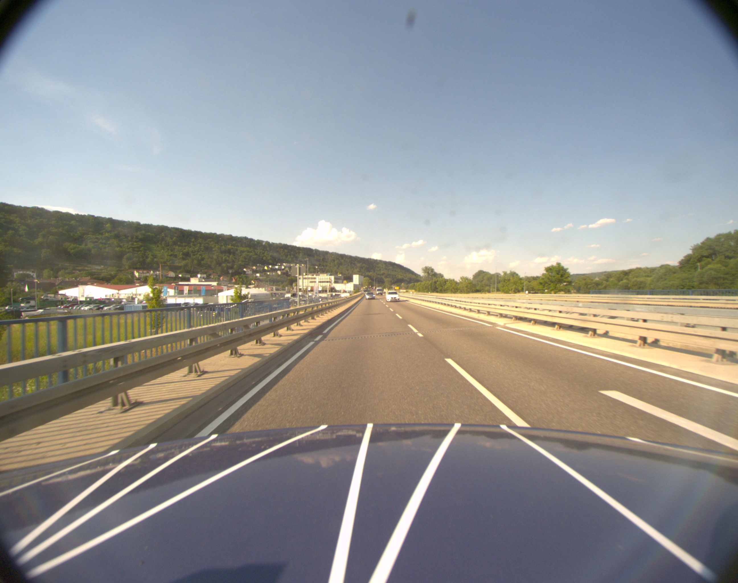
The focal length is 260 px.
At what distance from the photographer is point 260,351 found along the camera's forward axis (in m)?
7.13

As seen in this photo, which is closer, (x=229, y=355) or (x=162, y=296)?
(x=229, y=355)

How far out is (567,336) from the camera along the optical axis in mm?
9008

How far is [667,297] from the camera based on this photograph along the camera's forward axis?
52.2 feet

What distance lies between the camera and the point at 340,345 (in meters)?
8.25

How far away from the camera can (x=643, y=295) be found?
57.0ft

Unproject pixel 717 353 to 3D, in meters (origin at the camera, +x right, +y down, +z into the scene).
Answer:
(6.03, 1.03, 4.51)

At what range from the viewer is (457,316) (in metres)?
17.3

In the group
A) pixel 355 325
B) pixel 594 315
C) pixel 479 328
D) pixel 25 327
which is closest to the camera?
pixel 594 315

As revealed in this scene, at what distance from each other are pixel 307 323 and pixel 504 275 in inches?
2459

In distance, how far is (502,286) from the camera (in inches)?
2546

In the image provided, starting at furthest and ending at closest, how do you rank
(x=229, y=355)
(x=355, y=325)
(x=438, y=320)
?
(x=438, y=320)
(x=355, y=325)
(x=229, y=355)

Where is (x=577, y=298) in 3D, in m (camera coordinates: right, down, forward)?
(17.12, 0.35, 21.40)

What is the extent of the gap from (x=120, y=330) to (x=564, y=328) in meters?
11.0

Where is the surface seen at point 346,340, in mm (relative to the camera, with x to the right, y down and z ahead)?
(-841, 1606, 9125)

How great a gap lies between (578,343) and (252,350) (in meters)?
9.62

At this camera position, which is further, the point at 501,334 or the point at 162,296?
the point at 162,296

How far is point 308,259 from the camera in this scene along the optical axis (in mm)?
47767

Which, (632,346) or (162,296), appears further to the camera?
(162,296)

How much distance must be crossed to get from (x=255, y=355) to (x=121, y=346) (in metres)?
2.71

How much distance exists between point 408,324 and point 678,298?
16.3 m

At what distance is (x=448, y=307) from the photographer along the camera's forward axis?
21824 mm

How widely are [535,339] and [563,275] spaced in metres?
47.0
